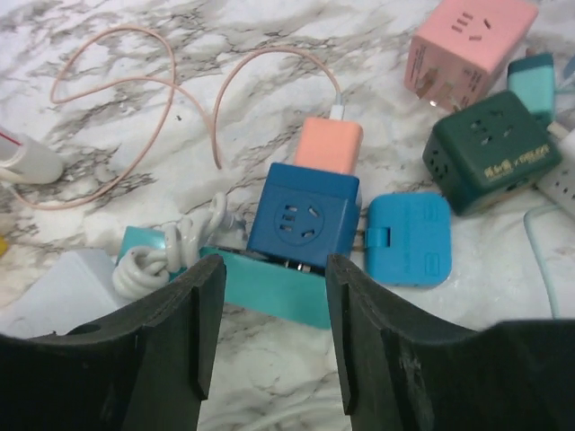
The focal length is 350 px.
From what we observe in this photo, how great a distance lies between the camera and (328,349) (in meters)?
0.252

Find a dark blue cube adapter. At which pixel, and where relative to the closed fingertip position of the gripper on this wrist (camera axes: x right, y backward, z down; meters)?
(304, 214), offset (0.015, -0.066, -0.022)

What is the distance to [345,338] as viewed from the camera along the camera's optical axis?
104 millimetres

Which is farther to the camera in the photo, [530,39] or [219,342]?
[530,39]

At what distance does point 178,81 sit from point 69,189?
5.81 inches

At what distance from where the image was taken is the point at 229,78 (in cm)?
33.3

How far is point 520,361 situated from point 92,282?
9.00 inches

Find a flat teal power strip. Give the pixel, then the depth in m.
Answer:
[287, 292], 0.216 m

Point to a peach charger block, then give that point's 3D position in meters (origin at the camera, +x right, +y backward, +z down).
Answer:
(330, 144), at (0.027, -0.236, -0.049)

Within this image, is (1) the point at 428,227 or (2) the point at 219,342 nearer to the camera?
(1) the point at 428,227

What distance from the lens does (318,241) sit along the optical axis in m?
0.209

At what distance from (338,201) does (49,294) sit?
0.186 meters

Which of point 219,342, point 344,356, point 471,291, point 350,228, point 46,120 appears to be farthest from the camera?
point 46,120

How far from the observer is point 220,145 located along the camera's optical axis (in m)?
0.316

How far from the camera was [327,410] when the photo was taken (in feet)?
0.790

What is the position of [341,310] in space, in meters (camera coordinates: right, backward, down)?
(0.016, -0.111, 0.029)

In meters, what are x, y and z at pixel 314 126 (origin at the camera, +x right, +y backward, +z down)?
(0.017, -0.243, -0.063)

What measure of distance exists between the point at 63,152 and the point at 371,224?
1.003 feet

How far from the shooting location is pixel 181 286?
0.105 meters

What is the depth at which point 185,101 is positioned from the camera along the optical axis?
336 mm
